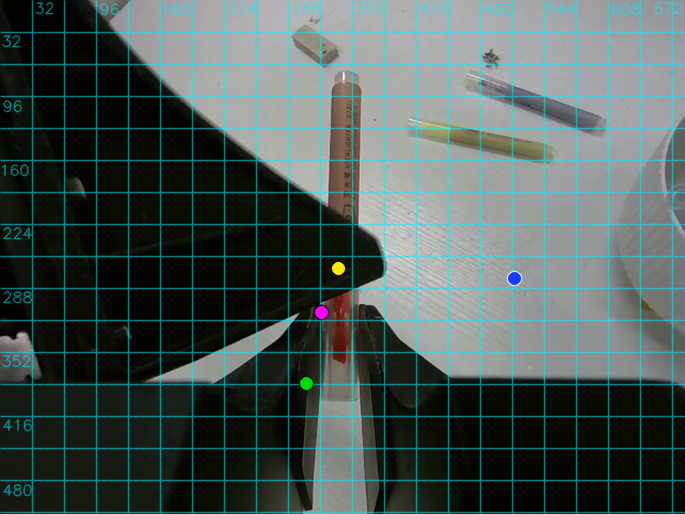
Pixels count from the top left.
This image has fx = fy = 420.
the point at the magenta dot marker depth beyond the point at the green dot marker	4.4 centimeters.
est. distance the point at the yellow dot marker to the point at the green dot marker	3.5 centimeters.
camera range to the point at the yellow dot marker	11.6 centimeters.
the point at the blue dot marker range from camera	30.2 centimeters.
